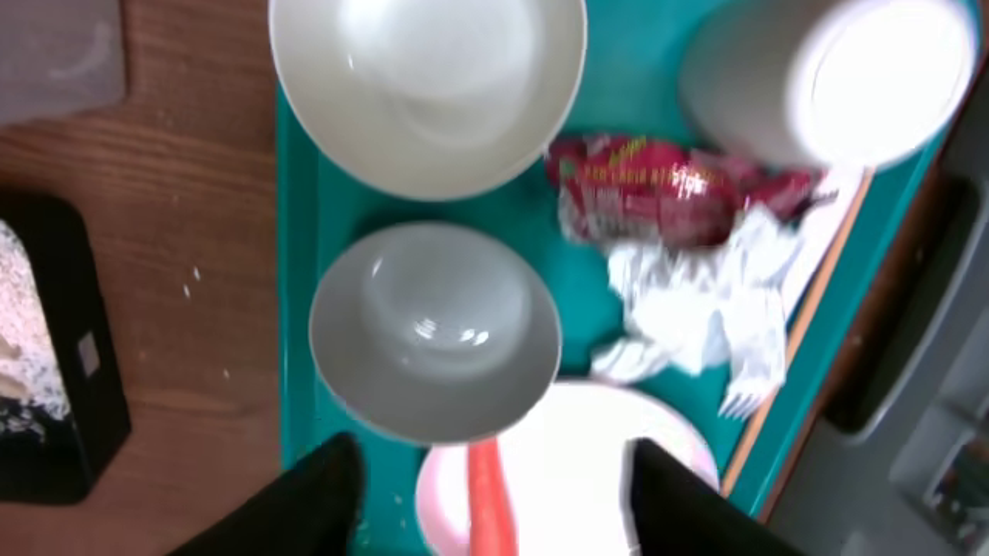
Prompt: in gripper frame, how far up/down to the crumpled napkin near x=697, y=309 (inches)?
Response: 1.8 inches down.

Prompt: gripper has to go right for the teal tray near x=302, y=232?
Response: No.

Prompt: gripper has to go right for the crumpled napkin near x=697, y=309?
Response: Yes.

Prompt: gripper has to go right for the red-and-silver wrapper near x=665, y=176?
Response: Yes.

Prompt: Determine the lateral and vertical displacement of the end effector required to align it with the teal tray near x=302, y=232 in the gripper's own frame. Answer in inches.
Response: 3.9 inches left, 0.8 inches down.

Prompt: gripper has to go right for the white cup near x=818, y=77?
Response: Yes.

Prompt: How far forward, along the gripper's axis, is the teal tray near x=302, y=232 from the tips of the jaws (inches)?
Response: 6.8 inches.

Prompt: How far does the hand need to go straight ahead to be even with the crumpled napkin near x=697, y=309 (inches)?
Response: 5.4 inches.

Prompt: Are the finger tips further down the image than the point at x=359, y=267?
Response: Yes.

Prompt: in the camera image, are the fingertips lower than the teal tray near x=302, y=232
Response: Yes.

